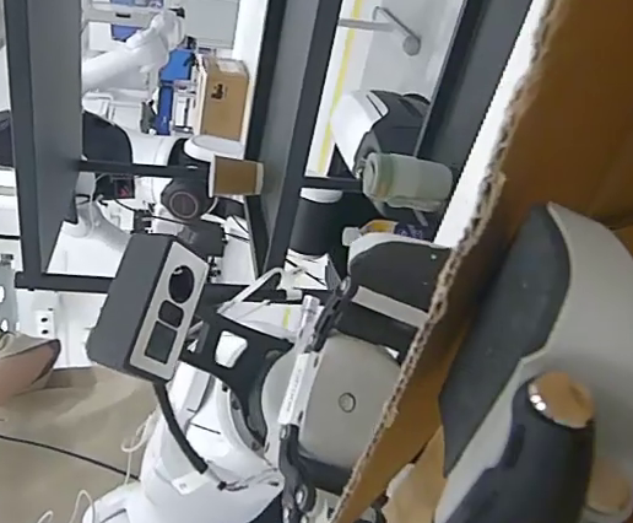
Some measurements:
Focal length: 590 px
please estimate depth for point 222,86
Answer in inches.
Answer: ~65.6 in.
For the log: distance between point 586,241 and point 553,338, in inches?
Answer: ~0.7 in.
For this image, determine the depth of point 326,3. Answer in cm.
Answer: ~61.1 cm.
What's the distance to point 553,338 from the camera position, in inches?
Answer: ~3.2 in.
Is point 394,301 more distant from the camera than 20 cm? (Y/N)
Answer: Y.
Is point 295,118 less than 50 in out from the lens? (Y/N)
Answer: Y.
